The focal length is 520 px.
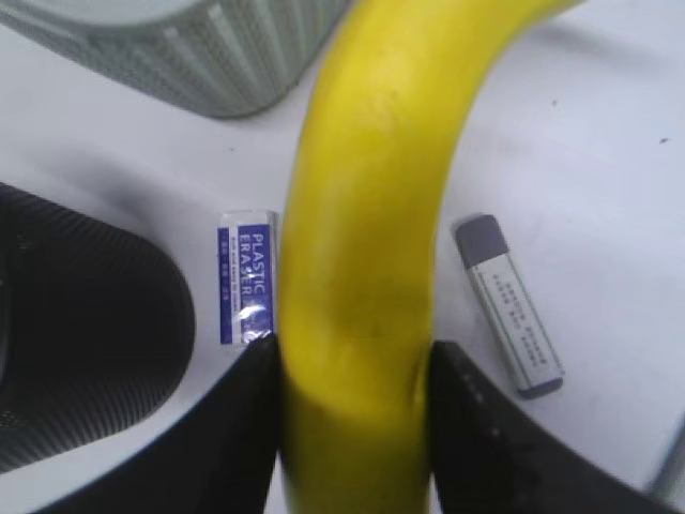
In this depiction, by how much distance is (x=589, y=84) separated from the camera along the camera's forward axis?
0.200 m

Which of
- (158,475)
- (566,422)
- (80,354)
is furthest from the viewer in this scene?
(566,422)

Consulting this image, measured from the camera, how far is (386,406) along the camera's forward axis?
95 mm

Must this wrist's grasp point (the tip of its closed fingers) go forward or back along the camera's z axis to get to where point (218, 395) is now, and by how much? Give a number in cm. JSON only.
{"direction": "back", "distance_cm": 2.9}

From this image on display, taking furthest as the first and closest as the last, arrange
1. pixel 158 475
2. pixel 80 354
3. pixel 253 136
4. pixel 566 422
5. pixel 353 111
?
pixel 253 136, pixel 566 422, pixel 80 354, pixel 353 111, pixel 158 475

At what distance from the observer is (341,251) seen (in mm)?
91

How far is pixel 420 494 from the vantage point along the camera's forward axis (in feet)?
0.334

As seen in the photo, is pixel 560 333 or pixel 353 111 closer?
pixel 353 111

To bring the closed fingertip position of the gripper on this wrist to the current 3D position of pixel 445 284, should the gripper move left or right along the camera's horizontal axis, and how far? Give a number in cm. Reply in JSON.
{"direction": "right", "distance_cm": 3.6}

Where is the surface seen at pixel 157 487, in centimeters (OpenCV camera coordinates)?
(-2.3, 3.1, 6.6)

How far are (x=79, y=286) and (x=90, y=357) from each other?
0.057ft

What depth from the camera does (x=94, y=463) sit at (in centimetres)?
19.4

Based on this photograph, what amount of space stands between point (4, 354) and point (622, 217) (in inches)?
7.54

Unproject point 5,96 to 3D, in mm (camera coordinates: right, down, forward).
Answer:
(-139, -58, 219)

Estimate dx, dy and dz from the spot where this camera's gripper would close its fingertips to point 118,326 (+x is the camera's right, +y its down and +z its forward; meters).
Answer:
(-0.063, -0.008, 0.024)

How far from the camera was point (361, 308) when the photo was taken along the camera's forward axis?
3.63 inches

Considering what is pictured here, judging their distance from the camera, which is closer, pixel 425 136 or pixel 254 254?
pixel 425 136

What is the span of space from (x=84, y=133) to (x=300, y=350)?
6.45 inches

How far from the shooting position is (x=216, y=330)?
0.650 ft

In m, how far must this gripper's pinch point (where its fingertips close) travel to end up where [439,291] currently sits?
0.081

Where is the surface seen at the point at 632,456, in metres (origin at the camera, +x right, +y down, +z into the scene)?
(0.099, 0.075, 0.181)

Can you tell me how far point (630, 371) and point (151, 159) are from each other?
0.637 feet

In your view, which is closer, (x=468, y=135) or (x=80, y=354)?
(x=80, y=354)

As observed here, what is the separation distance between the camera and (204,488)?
0.215 ft

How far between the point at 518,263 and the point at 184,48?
0.436 feet

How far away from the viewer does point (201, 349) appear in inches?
7.77
